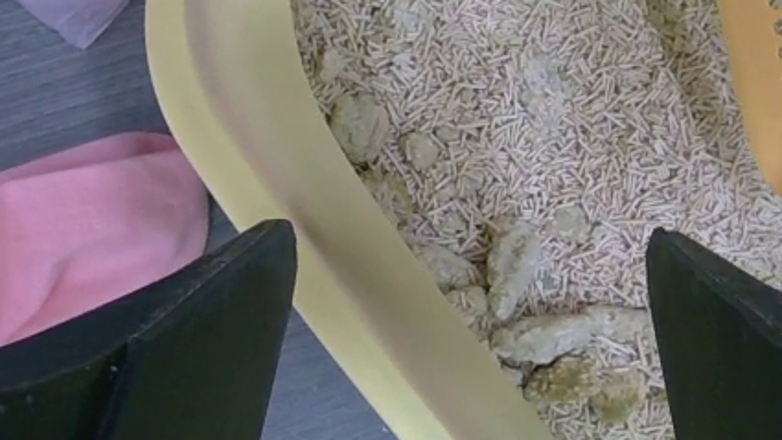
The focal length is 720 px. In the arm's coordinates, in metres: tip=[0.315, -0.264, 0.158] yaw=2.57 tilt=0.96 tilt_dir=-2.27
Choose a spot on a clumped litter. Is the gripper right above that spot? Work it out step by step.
Clumped litter: at (508, 34)
Spot straight below the gripper: (415, 226)
Offset right in the picture ≈ 0.036 m
Offset up in the picture ≈ 0.073 m
Picture right, in the arm's axes = (cos(yaw), sin(yaw)) = (cos(2.57), sin(2.57)) = (-0.841, 0.541)
Picture up, in the arm's axes = (-sin(yaw), cos(yaw)) = (-0.541, -0.841)
Move = offset right × picture right + offset up × picture up = 0.036 × (-0.841, 0.541) + 0.073 × (-0.541, -0.841) = (-0.070, -0.042) m
Goal = tip + move = (0.315, -0.264) + (-0.070, -0.042) = (0.245, -0.306) m
Length of the move = √((-0.070)² + (-0.042)²) = 0.082 m
Lined up (within 0.02 m)? 0.082 ≥ 0.02, so no
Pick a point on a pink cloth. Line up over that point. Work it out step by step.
Pink cloth: at (43, 242)
Spot straight below the gripper: (415, 226)
Offset right in the picture ≈ -0.126 m
Offset up in the picture ≈ -0.006 m
Picture right, in the arm's axes = (cos(yaw), sin(yaw)) = (cos(2.57), sin(2.57)) = (-0.841, 0.541)
Picture up, in the arm's axes = (-sin(yaw), cos(yaw)) = (-0.541, -0.841)
Move = offset right × picture right + offset up × picture up = -0.126 × (-0.841, 0.541) + (-0.006) × (-0.541, -0.841) = (0.109, -0.063) m
Goal = tip + move = (0.315, -0.264) + (0.109, -0.063) = (0.424, -0.327) m
Length of the move = √(0.109² + (-0.063)²) = 0.126 m
Already lined up (within 0.02 m)? 0.126 ≥ 0.02, so no
